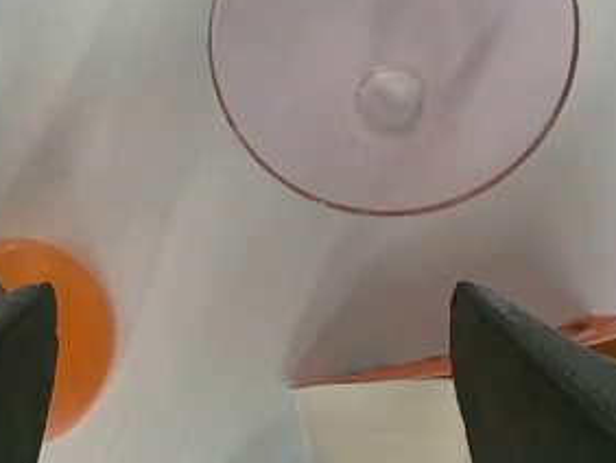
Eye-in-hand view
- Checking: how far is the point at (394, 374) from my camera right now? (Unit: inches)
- Maybe 11.6 inches.
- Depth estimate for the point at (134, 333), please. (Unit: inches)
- Its depth is about 14.4 inches.
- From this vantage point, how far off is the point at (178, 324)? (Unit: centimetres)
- Close to 36.4 centimetres.
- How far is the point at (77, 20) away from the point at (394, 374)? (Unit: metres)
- 0.215 metres
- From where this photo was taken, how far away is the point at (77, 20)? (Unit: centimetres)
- Maybe 38.0 centimetres.
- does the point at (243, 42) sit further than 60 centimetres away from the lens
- No.
